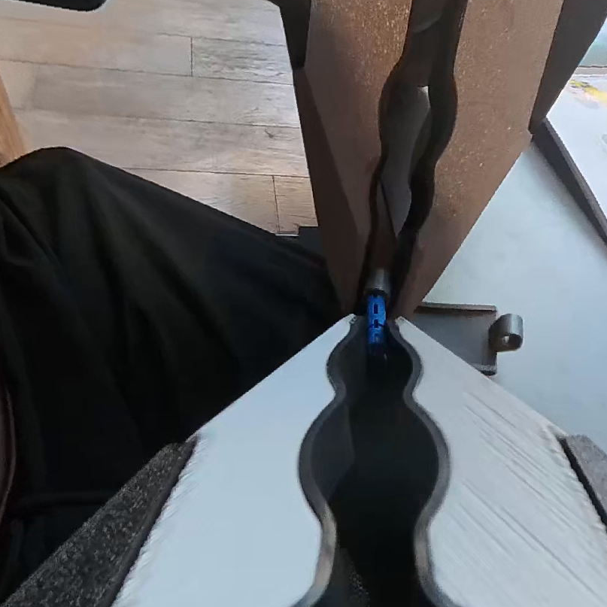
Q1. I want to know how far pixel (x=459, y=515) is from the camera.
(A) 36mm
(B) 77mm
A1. B

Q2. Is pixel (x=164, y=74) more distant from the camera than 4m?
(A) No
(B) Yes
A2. A

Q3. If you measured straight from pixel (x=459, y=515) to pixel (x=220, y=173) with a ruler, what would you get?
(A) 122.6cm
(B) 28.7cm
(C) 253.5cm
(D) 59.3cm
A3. A

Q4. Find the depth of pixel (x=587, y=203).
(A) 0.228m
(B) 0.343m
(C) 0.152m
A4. A

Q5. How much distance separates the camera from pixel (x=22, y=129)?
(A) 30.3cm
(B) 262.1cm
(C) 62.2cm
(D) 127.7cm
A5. D

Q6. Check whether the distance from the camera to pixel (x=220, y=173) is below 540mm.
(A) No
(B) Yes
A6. A

